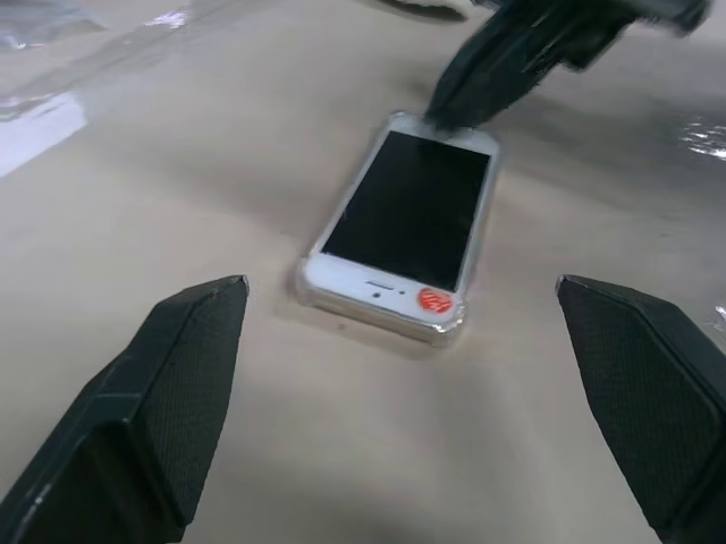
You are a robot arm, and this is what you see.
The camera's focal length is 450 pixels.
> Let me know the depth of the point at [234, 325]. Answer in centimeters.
Close to 9.5 centimeters.
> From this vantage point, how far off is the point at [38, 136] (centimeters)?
About 19.5 centimeters.
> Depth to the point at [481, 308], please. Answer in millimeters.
The camera is 147 millimeters from the point at [481, 308].
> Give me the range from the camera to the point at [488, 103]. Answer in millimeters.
Roughly 196 millimeters from the viewpoint.
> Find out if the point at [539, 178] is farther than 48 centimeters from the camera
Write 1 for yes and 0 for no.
0
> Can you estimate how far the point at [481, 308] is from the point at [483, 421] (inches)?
Somewhere around 1.6 inches.
